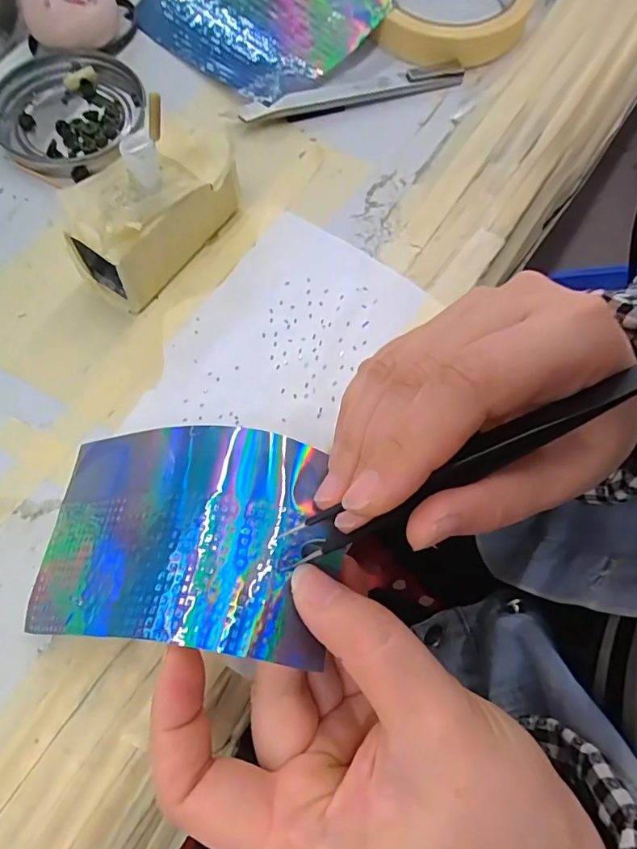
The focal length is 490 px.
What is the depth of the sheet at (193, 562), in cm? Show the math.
Endpoints: (51, 535), (327, 535)
Real size ≈ 9.3 cm
Size in the image = 327 − 51 = 276 px
Depth = focal length × real size ÷ size in the image = 490 × 9.3 ÷ 276 = 16.5 cm
